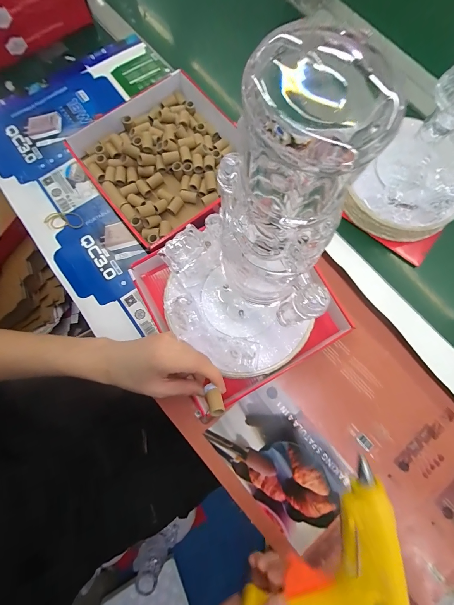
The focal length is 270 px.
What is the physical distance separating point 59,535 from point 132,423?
0.152 meters

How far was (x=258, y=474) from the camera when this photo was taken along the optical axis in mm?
366

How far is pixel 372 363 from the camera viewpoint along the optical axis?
1.320 feet

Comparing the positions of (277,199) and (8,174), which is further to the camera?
(8,174)

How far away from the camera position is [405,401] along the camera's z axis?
0.381 meters

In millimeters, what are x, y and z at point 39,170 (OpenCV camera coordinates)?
(-319, -225, 460)

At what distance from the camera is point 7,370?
33.6 centimetres

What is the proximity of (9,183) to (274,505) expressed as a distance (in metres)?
0.645

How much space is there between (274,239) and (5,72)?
684 millimetres

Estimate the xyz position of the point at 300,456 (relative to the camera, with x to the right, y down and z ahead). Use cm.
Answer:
(10.1, 21.3, 37.3)

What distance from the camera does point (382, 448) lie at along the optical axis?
0.373 metres

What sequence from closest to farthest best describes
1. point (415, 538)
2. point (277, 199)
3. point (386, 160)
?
point (277, 199) < point (415, 538) < point (386, 160)

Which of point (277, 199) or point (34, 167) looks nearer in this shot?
point (277, 199)

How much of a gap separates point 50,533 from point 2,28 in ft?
2.578

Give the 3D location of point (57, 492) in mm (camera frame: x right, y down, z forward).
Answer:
(-237, 264, 381)

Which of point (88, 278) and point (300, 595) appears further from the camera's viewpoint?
point (88, 278)

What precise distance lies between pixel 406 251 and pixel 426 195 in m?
0.099

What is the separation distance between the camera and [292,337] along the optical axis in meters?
0.357

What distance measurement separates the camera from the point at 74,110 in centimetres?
49.0

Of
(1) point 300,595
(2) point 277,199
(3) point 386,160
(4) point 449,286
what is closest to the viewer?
(2) point 277,199

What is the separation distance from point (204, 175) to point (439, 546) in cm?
61.2

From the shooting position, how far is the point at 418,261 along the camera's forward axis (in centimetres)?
43.7

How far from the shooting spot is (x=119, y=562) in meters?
0.946
